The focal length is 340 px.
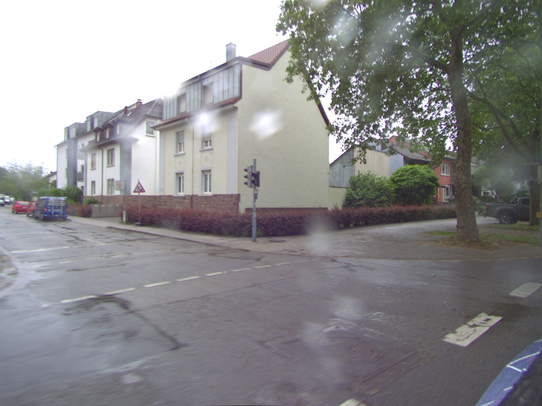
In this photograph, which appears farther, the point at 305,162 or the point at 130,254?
the point at 305,162

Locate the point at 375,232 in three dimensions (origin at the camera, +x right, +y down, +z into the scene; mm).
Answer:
(4794, 1323, 15847)

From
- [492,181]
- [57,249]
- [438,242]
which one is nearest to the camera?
[57,249]

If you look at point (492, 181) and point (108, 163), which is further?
point (492, 181)

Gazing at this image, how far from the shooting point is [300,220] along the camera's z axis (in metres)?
15.3

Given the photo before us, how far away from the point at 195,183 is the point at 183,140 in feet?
12.4

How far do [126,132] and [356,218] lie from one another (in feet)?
77.3

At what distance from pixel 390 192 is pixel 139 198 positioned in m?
23.4

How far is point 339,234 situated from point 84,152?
35.0 metres

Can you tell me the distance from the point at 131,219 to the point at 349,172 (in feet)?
63.7

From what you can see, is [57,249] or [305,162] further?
[305,162]

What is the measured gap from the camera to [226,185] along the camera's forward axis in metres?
21.1

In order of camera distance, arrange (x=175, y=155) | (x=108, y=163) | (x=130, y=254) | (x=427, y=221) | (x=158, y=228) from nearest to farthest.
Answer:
(x=130, y=254), (x=158, y=228), (x=427, y=221), (x=175, y=155), (x=108, y=163)

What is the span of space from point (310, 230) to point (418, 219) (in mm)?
11401

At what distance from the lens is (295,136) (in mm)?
24246

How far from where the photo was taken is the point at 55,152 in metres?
50.7

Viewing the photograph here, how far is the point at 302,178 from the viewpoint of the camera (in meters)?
25.0

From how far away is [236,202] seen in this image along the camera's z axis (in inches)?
800

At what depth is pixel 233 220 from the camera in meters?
15.2

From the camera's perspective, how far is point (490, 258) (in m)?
9.87

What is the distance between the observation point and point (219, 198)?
21.4 m

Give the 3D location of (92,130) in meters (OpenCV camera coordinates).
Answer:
(-21.77, -8.51, 39.52)

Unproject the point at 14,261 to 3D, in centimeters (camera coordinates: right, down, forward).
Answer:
(-703, 155, 878)
